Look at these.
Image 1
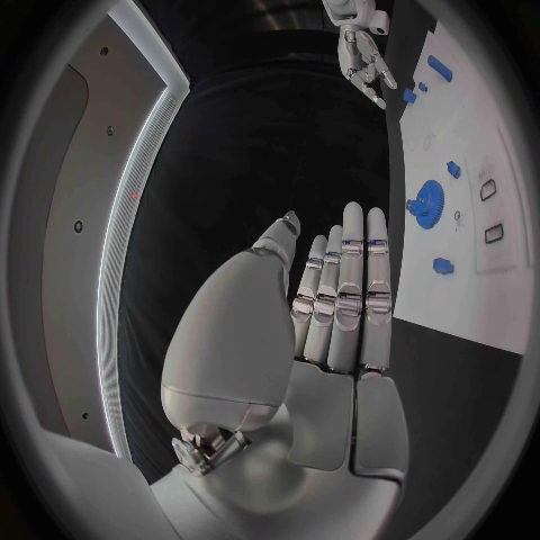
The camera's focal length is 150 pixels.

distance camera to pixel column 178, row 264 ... 75.2 centimeters
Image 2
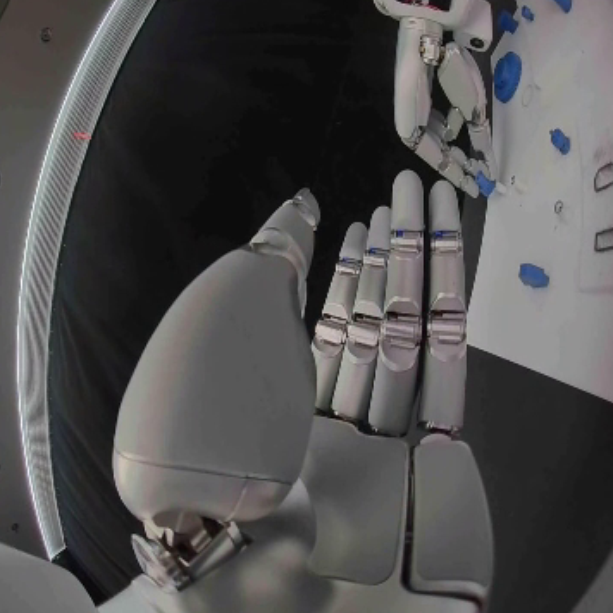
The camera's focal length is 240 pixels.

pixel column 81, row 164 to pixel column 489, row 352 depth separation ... 64.1 centimeters
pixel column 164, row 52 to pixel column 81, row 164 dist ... 72.9 centimeters
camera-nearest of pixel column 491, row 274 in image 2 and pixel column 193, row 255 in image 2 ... pixel column 491, row 274 in image 2
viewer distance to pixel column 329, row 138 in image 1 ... 59.2 centimeters
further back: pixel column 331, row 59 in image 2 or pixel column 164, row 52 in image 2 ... pixel column 164, row 52 in image 2
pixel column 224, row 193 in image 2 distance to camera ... 64.7 centimeters
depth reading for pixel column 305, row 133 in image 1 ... 62.8 centimeters
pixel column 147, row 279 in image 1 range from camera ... 82.6 centimeters
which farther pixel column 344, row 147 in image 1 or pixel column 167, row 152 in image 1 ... pixel column 167, row 152 in image 1
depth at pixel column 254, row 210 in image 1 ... 65.6 centimeters
